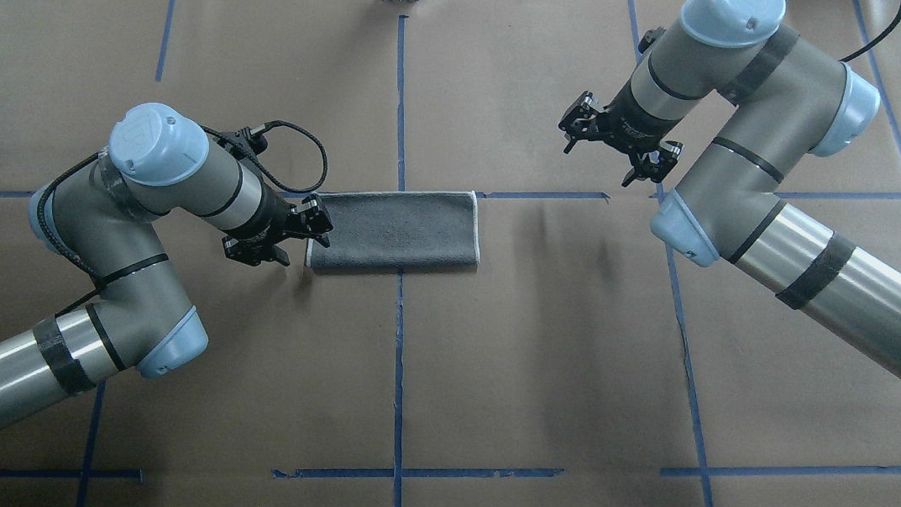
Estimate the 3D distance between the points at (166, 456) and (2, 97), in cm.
65.1
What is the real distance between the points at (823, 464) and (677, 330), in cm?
24.1
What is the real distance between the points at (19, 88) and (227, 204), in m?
0.61
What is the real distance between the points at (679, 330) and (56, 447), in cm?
85.1
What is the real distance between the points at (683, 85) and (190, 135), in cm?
48.2
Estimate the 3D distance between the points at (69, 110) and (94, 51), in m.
0.12
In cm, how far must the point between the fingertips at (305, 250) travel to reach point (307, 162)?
16.3
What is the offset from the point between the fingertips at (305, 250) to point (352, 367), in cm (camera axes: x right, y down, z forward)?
7.0, 16.2, -2.9
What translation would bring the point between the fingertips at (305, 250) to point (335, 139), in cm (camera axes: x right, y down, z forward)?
2.9, -17.9, 10.1
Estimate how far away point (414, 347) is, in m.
0.82
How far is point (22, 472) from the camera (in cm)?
74.6
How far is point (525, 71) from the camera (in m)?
0.98
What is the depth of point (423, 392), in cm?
79.2
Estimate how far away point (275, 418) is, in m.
0.78
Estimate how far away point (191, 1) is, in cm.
101.7
